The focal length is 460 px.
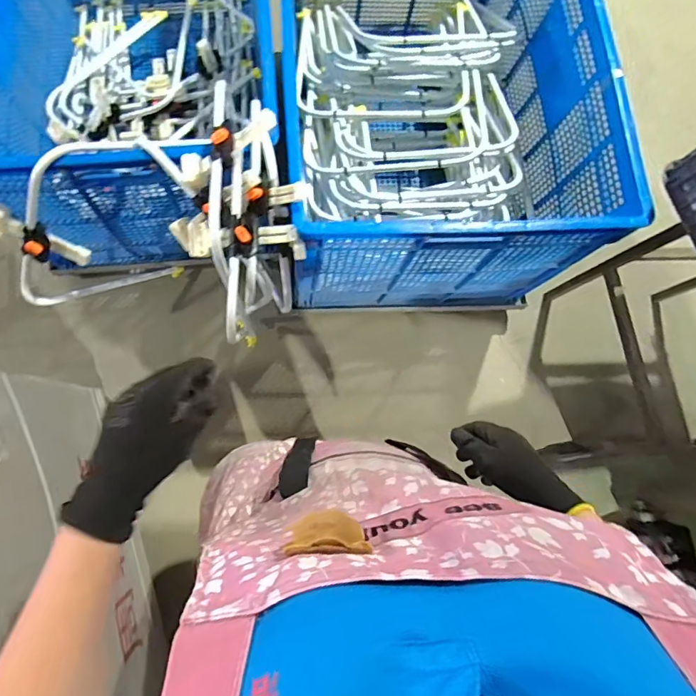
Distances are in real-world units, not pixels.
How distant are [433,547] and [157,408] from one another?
9.37 inches

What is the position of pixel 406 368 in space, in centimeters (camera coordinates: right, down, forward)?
(19.1, 6.2, 159.8)

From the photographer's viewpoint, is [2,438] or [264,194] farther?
[264,194]

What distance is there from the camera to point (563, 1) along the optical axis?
110.9 centimetres

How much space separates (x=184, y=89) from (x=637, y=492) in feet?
5.674

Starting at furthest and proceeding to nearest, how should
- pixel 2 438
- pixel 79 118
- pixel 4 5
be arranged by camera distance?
pixel 79 118 > pixel 4 5 > pixel 2 438

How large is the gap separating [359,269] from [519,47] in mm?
894

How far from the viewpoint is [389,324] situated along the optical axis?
163.6 cm

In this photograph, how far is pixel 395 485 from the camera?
1.169ft

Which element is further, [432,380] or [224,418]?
[432,380]

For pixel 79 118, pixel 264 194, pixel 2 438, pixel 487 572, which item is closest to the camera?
pixel 487 572

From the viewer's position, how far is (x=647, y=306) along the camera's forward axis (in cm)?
173.5

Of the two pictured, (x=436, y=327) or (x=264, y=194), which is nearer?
(x=264, y=194)

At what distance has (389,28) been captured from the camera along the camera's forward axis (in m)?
1.603

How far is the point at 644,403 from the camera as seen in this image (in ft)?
4.295

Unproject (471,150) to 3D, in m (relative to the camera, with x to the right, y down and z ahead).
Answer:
(0.306, -0.498, 1.146)

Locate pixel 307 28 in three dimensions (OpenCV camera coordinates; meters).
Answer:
(-0.124, -0.980, 1.318)

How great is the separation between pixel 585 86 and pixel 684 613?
118.1 centimetres

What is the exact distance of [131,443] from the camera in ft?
1.197

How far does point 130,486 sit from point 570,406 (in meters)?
1.548

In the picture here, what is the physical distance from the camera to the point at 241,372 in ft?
4.643

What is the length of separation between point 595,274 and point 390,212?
25.00 inches

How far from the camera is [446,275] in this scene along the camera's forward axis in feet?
3.867
